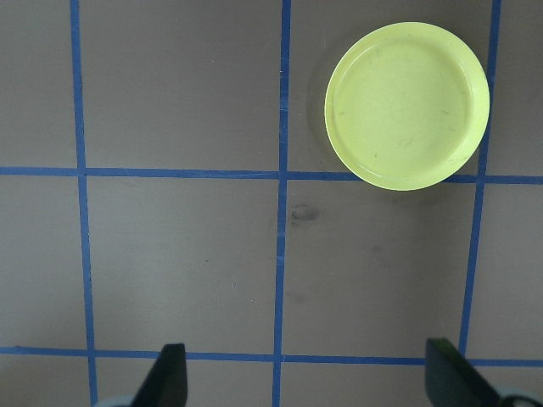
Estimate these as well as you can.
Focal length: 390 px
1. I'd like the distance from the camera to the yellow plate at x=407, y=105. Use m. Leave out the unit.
0.456
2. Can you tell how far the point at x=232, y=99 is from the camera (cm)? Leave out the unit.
46.1
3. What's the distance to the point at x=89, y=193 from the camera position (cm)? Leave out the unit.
48.2
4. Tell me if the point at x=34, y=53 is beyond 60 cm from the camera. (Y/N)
N
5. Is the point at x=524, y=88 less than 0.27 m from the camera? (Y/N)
N
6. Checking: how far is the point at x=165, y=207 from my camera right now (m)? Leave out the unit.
0.483
